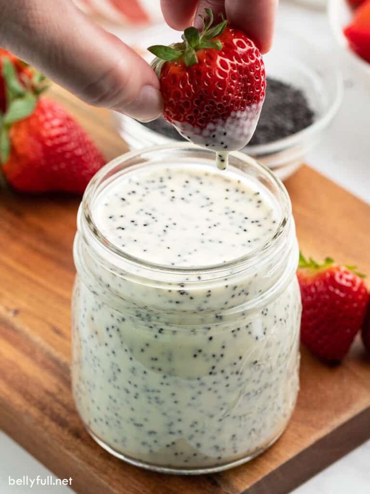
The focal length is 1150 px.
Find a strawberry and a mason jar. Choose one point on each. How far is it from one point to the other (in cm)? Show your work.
Strawberry: pixel (211, 86), depth: about 34.8 cm
Mason jar: pixel (185, 333), depth: about 37.0 cm
Difference across the image: about 7.7 cm
Depth difference = 37.0 - 34.8 = 2.2 cm
Distance = sqrt(difference across the image^2 + depth difference^2) = sqrt(7.7^2 + 2.2^2) = 8.0 cm
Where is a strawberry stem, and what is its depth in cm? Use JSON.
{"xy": [190, 44], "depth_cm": 35.0}
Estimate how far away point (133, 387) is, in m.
0.386
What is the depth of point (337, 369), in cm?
45.1
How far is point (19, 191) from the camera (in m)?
0.544
